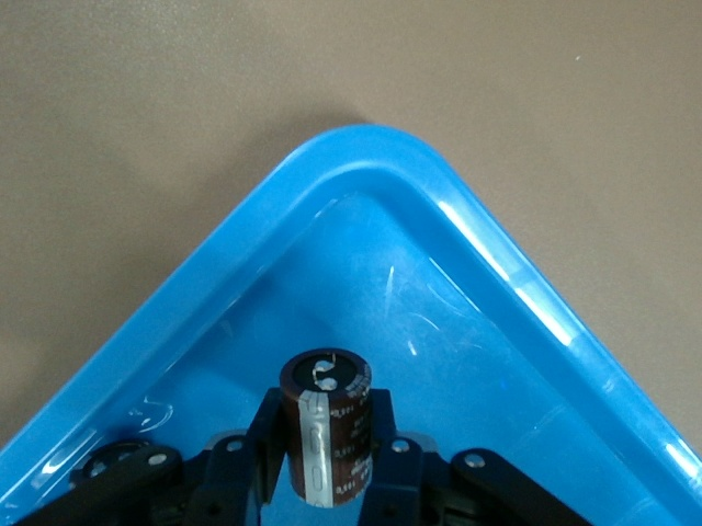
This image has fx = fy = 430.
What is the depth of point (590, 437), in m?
0.202
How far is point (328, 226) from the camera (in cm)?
16.5
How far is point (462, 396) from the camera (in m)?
0.190
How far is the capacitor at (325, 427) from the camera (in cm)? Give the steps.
True span ≈ 2.5 cm
Opposite edges: (289, 428), (369, 427)
Span in pixels = sqrt((369 - 289)^2 + (428 - 427)^2) = 80 px
Depth = focal length * true span / span in pixels = 430 * 2.5 / 80 = 13.4 cm
